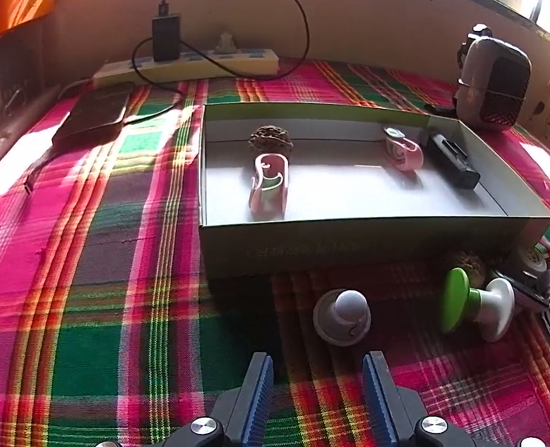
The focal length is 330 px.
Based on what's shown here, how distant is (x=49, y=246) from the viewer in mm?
181

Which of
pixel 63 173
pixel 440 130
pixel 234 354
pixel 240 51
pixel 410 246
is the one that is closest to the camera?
pixel 234 354

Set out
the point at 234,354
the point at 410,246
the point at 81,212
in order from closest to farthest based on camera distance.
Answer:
the point at 234,354 < the point at 410,246 < the point at 81,212

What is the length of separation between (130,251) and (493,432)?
8.43 inches

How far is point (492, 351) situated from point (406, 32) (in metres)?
0.583

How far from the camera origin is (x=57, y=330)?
13.9 cm

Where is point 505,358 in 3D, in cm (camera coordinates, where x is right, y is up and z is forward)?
(12.3, -6.9, 13.7)

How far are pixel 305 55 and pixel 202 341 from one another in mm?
538

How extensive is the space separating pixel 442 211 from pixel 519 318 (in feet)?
0.325

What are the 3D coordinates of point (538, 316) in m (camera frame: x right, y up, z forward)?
(0.168, -0.053, 0.159)

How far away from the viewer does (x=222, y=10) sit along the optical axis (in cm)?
46.9

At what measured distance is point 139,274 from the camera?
0.553 feet

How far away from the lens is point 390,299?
164mm

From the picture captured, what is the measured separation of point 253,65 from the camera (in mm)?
420

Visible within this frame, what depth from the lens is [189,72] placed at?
0.410 m

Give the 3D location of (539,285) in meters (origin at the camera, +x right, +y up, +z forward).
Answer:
(0.176, -0.035, 0.169)

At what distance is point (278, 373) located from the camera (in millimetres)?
132

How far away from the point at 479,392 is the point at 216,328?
0.132 meters

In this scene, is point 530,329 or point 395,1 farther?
point 395,1

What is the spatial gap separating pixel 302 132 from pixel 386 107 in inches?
6.65

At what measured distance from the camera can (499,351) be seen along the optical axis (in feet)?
0.459

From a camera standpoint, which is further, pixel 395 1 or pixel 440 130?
pixel 395 1

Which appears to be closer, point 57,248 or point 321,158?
point 57,248
